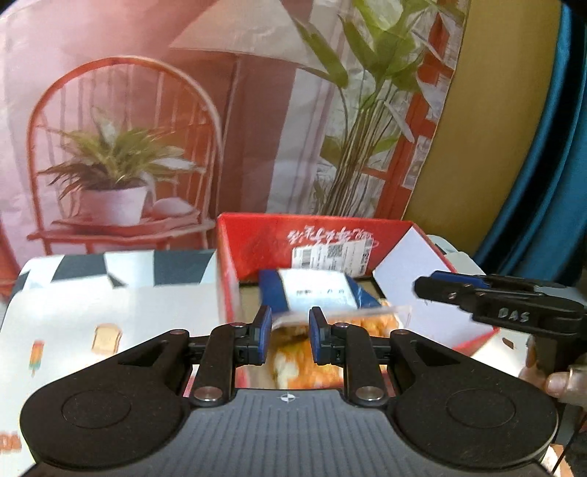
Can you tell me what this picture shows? A black gripper is in front of an open red and white box with packages inside, with a scene of plants and a chair behind it.
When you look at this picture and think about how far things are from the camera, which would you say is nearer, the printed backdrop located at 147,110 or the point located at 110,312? The point located at 110,312
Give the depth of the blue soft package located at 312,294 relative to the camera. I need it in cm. 33.4 centimeters
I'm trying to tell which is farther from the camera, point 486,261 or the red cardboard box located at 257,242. Point 486,261
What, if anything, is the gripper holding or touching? It seems to be touching a clear and orange package
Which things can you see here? Open box, packages, plants, chair, curtain, gripper
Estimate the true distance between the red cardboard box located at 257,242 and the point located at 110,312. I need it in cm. 21.9 centimeters
